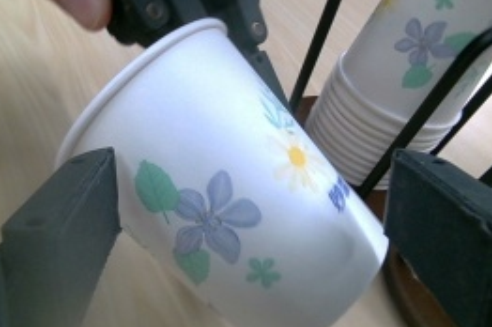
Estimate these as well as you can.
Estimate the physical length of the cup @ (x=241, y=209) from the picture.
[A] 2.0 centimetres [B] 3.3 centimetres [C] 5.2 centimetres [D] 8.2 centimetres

D

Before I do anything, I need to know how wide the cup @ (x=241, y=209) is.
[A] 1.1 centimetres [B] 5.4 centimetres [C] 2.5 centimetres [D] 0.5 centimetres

B

